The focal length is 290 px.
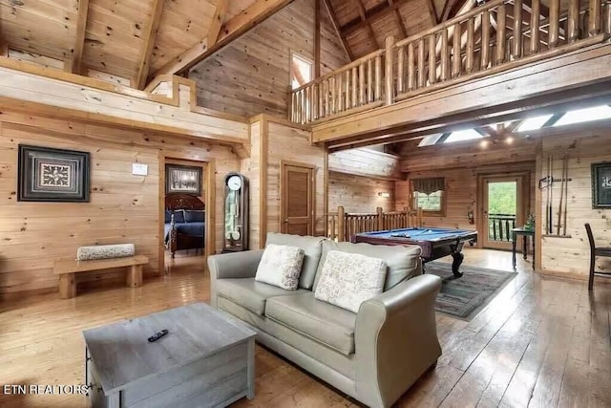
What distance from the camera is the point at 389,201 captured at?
1001 cm

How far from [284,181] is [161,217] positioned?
2085mm

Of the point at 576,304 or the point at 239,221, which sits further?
the point at 239,221

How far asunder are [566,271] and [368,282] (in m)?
4.81

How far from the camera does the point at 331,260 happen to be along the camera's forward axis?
230 centimetres

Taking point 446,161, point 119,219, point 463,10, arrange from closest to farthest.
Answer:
1. point 119,219
2. point 463,10
3. point 446,161

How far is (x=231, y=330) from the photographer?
70.6 inches

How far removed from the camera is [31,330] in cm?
268

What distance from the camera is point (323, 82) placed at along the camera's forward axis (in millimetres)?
5418

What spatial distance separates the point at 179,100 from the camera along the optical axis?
14.4 feet

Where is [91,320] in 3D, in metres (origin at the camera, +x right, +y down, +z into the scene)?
(-2.16, 1.17, 2.92)

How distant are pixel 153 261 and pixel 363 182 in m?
6.36

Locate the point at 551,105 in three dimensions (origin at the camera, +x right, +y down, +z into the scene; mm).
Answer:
(3071, -1228, 3623)

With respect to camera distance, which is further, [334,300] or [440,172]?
[440,172]

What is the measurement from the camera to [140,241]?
14.8ft

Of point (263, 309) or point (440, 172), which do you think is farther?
point (440, 172)

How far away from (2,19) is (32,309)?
140 inches

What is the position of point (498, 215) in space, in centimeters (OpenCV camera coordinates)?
(523, 31, 785)

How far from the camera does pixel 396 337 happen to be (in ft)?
5.49

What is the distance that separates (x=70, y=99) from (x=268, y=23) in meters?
4.40

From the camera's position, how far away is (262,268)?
278cm

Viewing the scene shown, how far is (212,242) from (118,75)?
10.3 feet

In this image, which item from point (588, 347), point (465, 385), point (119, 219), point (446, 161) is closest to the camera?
point (465, 385)
